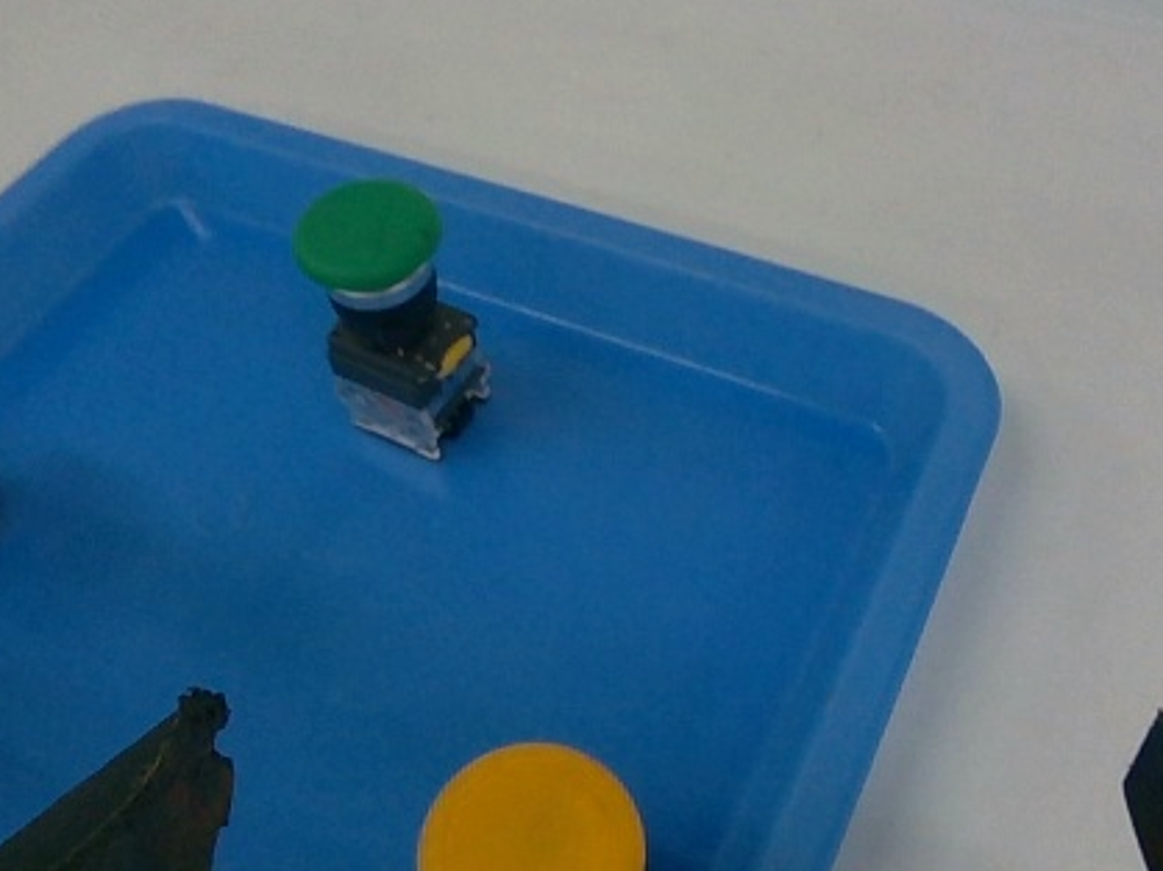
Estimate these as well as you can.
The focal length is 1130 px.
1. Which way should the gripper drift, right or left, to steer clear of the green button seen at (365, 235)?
right
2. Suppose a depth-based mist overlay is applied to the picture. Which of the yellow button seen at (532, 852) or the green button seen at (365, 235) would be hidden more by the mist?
the green button
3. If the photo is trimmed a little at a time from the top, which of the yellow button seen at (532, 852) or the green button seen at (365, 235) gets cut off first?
the green button
